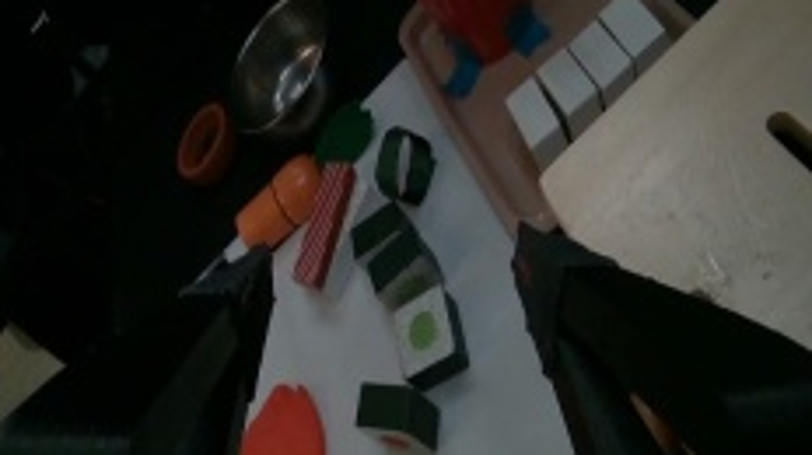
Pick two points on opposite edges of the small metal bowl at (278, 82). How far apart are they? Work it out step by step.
Real size ≈ 12.2 cm
Opposite edges: (278, 5), (278, 138)
Size in the image = 138 − 5 = 133 px
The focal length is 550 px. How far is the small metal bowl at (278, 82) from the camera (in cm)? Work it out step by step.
Depth = focal length × real size ÷ size in the image = 550 × 12.2 ÷ 133 = 50.5 cm
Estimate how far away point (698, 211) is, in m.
0.195
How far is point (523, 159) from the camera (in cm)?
36.9
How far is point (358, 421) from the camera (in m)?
0.321
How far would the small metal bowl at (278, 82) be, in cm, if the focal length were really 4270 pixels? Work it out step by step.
Depth = focal length × real size ÷ size in the image = 4270 × 12.2 ÷ 133 = 391.7 cm
